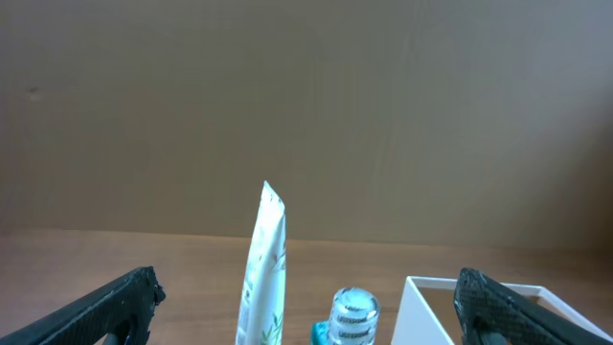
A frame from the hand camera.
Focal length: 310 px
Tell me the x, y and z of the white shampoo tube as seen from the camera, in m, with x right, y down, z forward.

(-0.042, 0.119, 0.295)

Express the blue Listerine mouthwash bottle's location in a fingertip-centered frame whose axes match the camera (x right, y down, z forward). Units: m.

(0.029, 0.066, 0.105)

